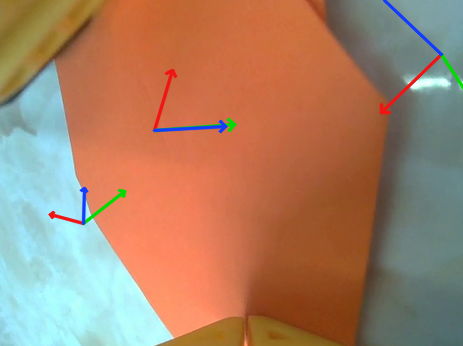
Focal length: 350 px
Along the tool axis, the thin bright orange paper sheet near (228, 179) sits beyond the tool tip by 8 mm.
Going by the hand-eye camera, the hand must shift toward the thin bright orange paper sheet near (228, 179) up.
